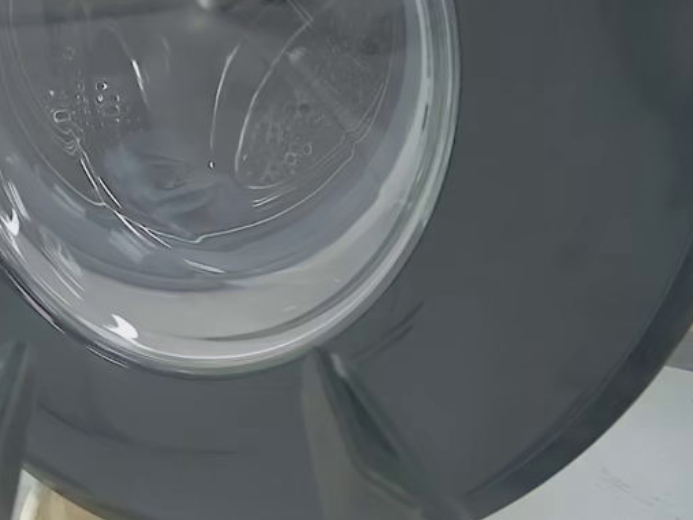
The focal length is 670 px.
What depth would a depth sensor at the camera report for pixel (40, 36)?
[1] 417 millimeters
[2] 873 millimeters
[3] 3837 millimeters
[4] 1831 millimeters
=> 1
Work out how far pixel (585, 487) is from the camera's viewpoint.
[1] 686 millimeters
[2] 983 millimeters
[3] 478 millimeters
=> 2
At what distance from the camera does pixel (127, 44) appear?
[1] 433 millimeters
[2] 1029 millimeters
[3] 668 millimeters
=> 1
Estimate the distance between the camera and pixel (38, 123).
[1] 438 millimeters
[2] 943 millimeters
[3] 203 millimeters
=> 1
What is the distance between the camera and pixel (96, 80)?
[1] 1141 millimeters
[2] 439 millimeters
[3] 708 millimeters
[4] 1840 millimeters
=> 2
Find the depth of pixel (595, 491).
[1] 1754 millimeters
[2] 986 millimeters
[3] 312 millimeters
[4] 554 millimeters
=> 2
